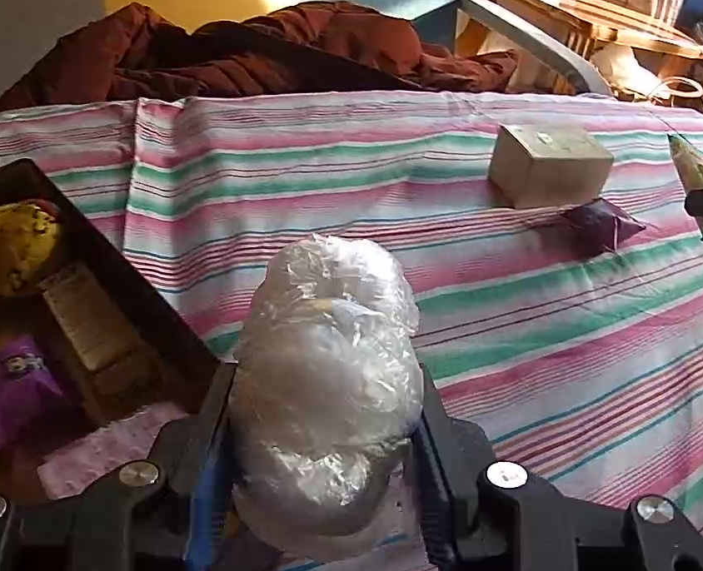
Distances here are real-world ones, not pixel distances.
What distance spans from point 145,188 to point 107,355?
0.604 ft

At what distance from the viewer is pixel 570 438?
24.8cm

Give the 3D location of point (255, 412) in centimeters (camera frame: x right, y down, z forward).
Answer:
(-1.8, 2.5, 9.5)

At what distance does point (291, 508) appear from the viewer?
0.089m

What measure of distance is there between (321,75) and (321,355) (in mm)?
547

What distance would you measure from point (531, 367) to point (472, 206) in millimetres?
158

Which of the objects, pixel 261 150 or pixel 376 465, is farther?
pixel 261 150

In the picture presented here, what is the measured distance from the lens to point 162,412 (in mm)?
188

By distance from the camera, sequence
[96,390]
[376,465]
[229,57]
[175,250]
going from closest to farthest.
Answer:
[376,465], [96,390], [175,250], [229,57]

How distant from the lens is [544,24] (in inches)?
40.19

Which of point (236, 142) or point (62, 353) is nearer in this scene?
point (62, 353)

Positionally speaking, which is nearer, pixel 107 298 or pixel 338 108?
pixel 107 298

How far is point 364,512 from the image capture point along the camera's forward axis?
93 mm

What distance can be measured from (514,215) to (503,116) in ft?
0.611

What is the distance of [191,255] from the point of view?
0.317 metres

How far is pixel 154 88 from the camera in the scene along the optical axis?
1.718 ft

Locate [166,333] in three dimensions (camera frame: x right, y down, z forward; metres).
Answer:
(-0.083, 0.023, 0.220)

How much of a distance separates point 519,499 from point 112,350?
0.640 feet

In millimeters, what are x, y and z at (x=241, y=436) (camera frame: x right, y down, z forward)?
(-21, 30, 96)

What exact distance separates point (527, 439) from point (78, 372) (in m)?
0.228

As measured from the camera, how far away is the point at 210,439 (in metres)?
0.088

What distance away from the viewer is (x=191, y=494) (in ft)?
0.243

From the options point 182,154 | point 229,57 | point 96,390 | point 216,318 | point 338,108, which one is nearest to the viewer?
point 96,390
